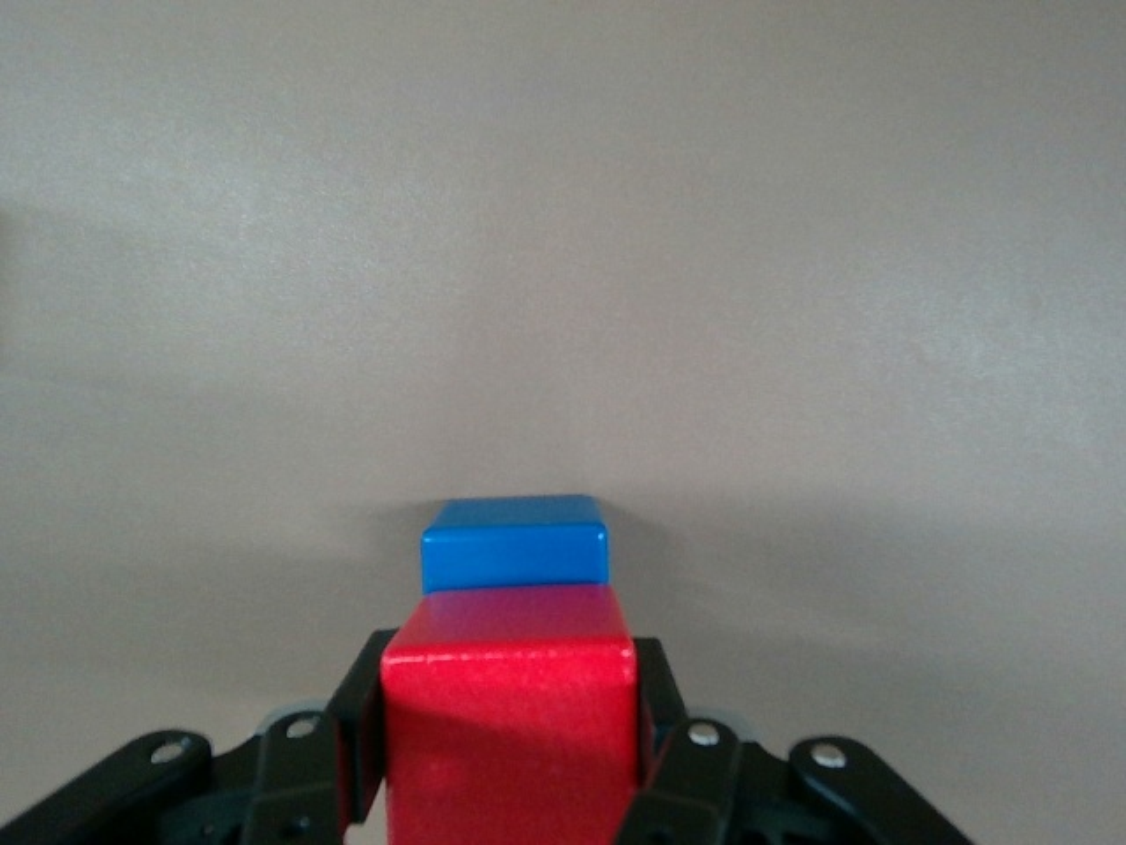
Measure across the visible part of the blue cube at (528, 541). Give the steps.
Real size ≈ 4.9 cm
Edges: (421, 548), (607, 537)
Size in pixels = sqrt((607 - 421)^2 + (548 - 537)^2) = 186 px
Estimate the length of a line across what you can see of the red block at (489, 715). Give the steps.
Real size ≈ 4.8 cm
Edges: (386, 717), (636, 714)
Size in pixels = sqrt((636 - 386)^2 + (717 - 714)^2) = 250 px
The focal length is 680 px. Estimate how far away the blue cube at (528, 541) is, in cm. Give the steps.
Distance from the camera = focal length * real size / size in pixels = 680 * 4.9 / 186 = 17.9 cm
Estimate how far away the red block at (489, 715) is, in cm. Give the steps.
Distance from the camera = focal length * real size / size in pixels = 680 * 4.8 / 250 = 13.1 cm
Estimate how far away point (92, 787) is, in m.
0.100
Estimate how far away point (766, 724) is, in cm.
23.4
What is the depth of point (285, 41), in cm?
21.3
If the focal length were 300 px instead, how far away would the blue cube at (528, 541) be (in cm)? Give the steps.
Distance from the camera = focal length * real size / size in pixels = 300 * 4.9 / 186 = 7.9 cm
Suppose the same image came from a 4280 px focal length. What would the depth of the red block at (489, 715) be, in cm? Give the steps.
Distance from the camera = focal length * real size / size in pixels = 4280 * 4.8 / 250 = 82.2 cm
